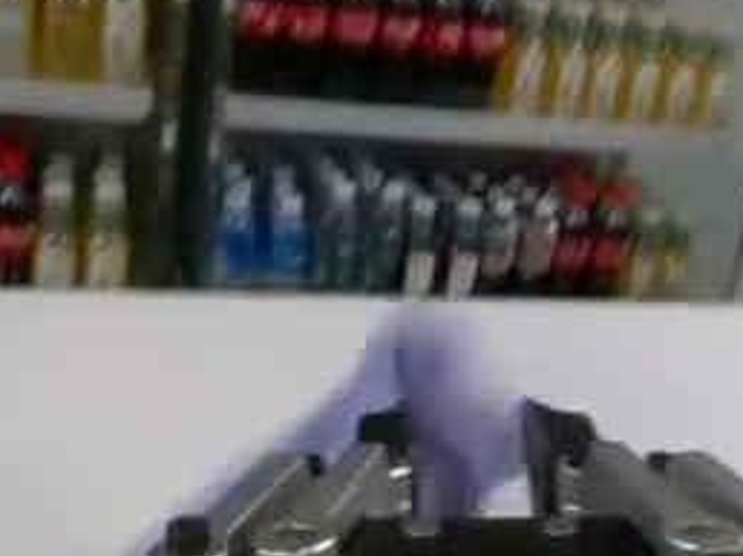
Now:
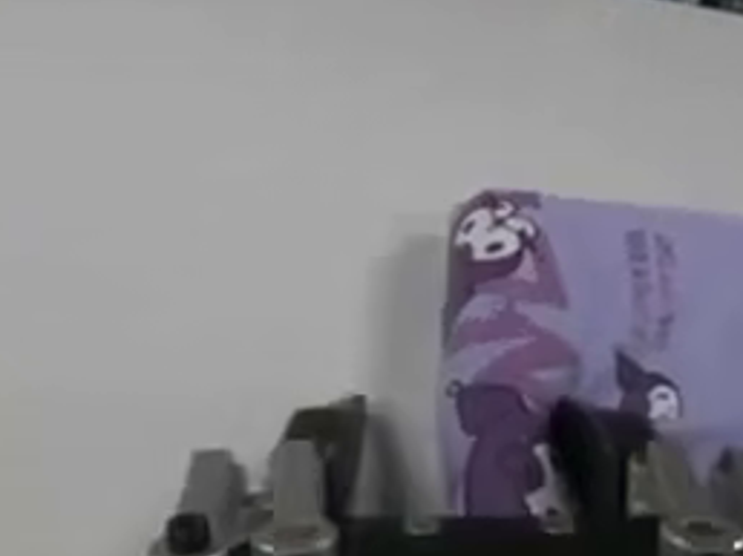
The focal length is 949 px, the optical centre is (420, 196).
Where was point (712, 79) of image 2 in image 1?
[101, 394]
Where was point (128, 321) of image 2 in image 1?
out of view
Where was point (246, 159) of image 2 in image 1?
out of view
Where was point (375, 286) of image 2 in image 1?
out of view
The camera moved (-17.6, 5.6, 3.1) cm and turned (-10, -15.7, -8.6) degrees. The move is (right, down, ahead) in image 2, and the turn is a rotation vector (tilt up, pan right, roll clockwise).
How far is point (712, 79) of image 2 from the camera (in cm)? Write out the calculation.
Match in image 1: (101, 394)
Lens distortion: small
Corrected for the turn = (101, 394) rotated by (10, 15.7, 8.6) degrees = (363, 192)
Disparity in x = 363 - 712 = -349 px
Pixels from centre = 363 - 420 = -57 px
Depth = (focal length * move right - pixels from centre * move ahead) / disparity = (949 * (-17.6) - (-57) * 3.1) / (-349) = (-16702.4 - (-176.7)) / (-349) = -16525.7 / (-349) = 47.4 cm
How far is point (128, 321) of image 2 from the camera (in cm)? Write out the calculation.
Match in image 1: out of view, so can't triangulate
Depth ≈ 24.7 cm
